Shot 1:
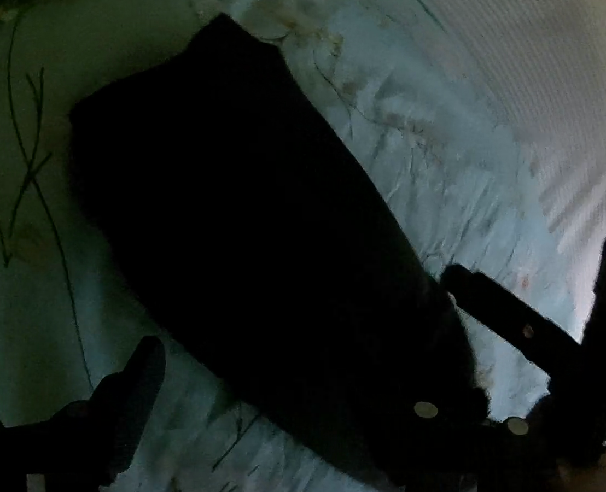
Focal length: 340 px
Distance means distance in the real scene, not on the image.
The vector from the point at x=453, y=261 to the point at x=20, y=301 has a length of 36.3 cm.
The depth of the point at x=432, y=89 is 35.2 cm.
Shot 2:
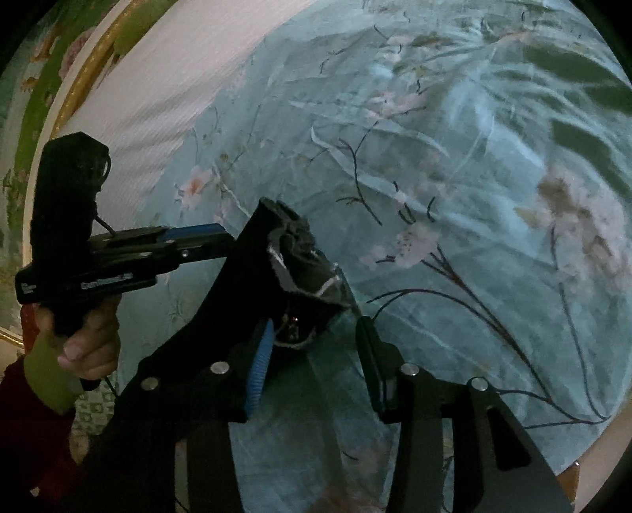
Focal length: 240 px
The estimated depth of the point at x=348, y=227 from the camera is 16.1 cm.
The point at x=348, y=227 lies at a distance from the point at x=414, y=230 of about 4.7 cm.
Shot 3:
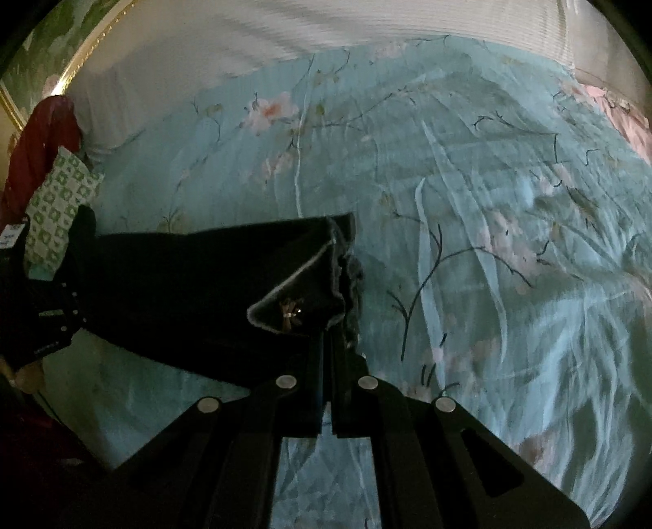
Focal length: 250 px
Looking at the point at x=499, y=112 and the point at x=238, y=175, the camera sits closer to the point at x=499, y=112.
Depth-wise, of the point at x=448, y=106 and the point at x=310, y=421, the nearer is the point at x=310, y=421.
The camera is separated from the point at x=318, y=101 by 28.9 cm.
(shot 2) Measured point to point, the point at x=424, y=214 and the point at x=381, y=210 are 2.9 cm apart.
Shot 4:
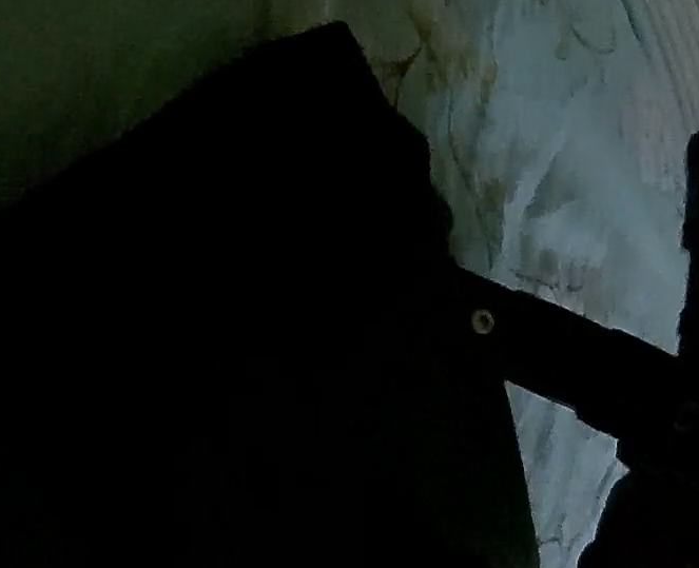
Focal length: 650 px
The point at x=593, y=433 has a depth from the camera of 35.6 cm.
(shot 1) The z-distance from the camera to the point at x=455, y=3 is 35.2 cm.
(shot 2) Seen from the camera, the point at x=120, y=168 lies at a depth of 41.7 cm.
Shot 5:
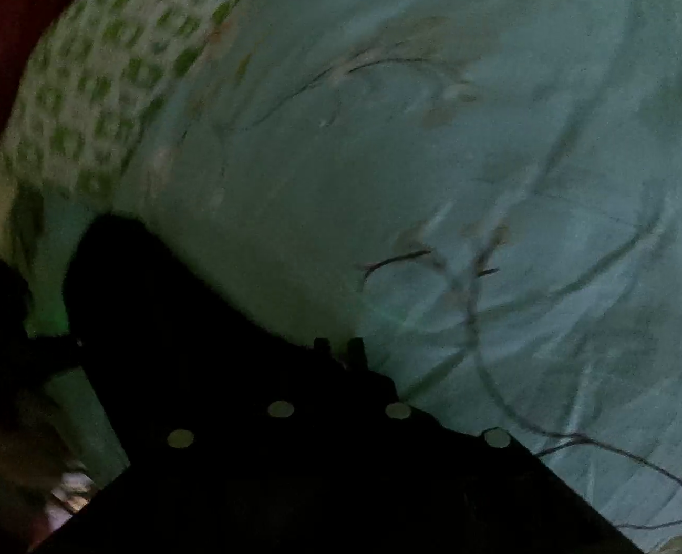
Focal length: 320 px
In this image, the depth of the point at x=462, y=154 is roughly 9.7 cm.
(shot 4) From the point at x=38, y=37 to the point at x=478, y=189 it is 18.2 cm.
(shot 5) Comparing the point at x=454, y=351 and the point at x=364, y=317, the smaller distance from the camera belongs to the point at x=454, y=351.
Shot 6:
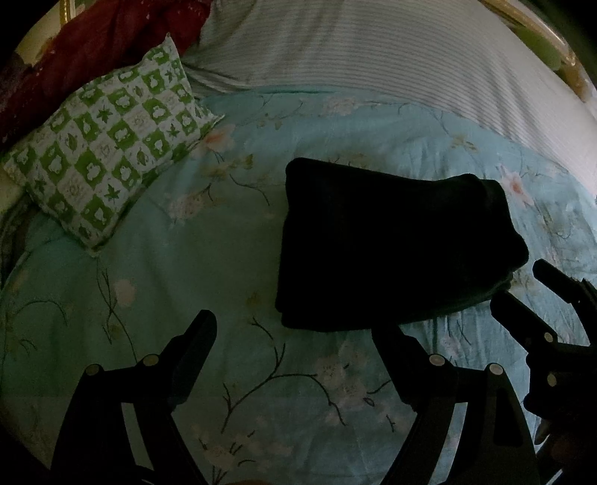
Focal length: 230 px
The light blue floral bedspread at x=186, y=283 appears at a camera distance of 21.6 cm.
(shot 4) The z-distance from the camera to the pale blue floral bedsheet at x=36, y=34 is 10.9 cm.
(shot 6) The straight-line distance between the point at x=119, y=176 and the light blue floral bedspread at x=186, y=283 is 20.5 cm.
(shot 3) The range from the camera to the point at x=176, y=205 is 30.6 cm.
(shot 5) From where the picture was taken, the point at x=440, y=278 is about 10.9 cm away.
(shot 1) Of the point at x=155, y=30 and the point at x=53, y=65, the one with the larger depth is the point at x=155, y=30.
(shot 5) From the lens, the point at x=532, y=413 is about 8.7 cm away.
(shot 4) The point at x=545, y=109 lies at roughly 31.4 cm from the camera.
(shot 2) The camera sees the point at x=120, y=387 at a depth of 49.7 cm.
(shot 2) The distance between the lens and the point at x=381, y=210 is 14.6 cm.
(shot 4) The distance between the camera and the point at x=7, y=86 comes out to 10.4 cm.
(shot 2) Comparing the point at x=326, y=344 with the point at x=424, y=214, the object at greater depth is the point at x=326, y=344.
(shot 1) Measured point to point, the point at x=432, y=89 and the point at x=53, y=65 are 37.7 cm apart.
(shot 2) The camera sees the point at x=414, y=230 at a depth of 12.8 cm.
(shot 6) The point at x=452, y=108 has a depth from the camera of 34.9 cm.
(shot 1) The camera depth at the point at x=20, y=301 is 10.1 cm.
